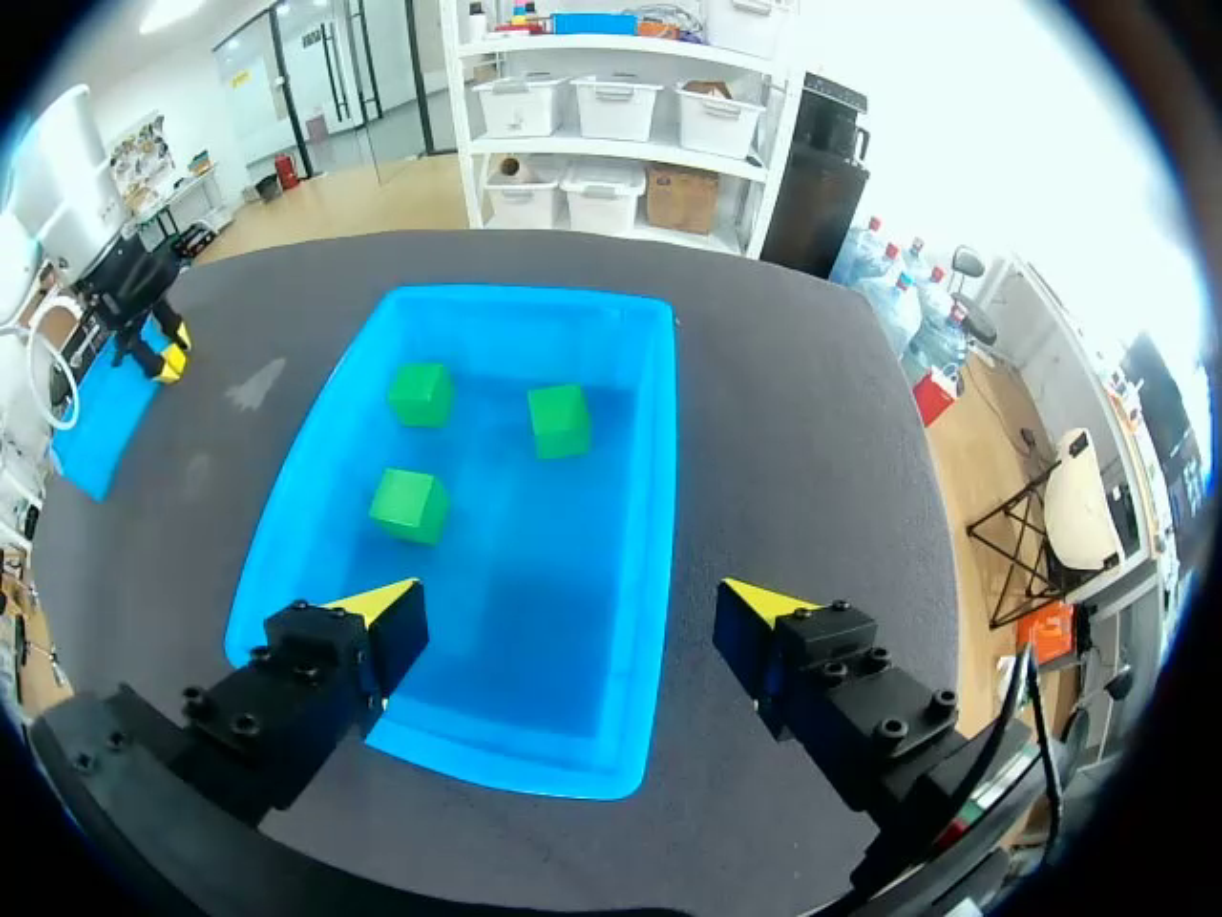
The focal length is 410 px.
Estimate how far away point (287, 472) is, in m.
0.150
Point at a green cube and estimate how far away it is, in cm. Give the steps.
Location: (558, 409)
Edges: (555, 386), (567, 456)
Span in pixels = √((567 − 555)² + (456 − 386)²) = 71 px
Physical span ≈ 3.9 cm
Depth = focal length × physical span / span in pixels = 410 × 3.9 / 71 = 22.5 cm
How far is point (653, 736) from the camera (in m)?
0.154
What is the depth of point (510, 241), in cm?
37.1
